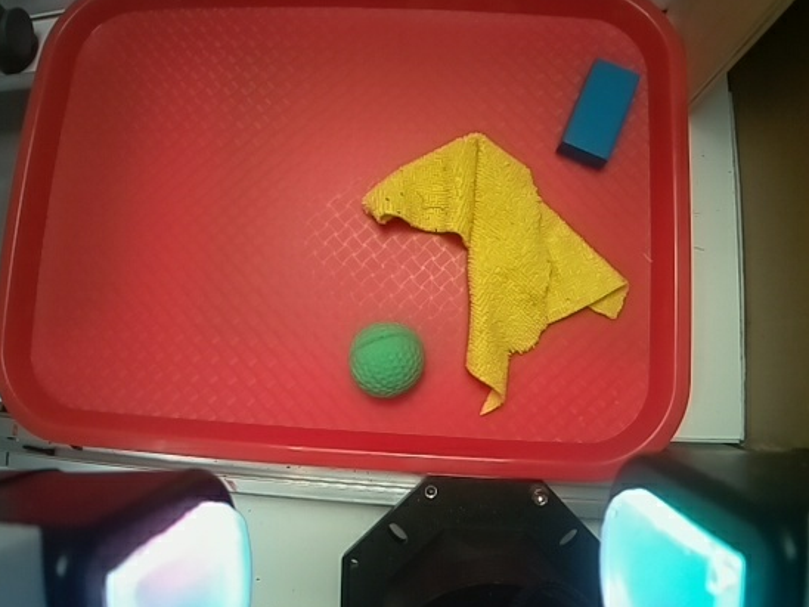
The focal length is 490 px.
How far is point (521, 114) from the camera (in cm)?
30.2
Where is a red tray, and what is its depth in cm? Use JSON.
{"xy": [47, 185], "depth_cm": 30.1}
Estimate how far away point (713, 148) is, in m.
0.301
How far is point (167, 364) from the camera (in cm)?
29.0
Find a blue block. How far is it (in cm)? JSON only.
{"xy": [600, 110], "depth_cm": 29.0}
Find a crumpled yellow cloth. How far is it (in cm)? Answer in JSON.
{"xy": [513, 250], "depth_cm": 28.0}
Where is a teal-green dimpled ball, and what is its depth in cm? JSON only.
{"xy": [387, 361], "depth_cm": 25.2}
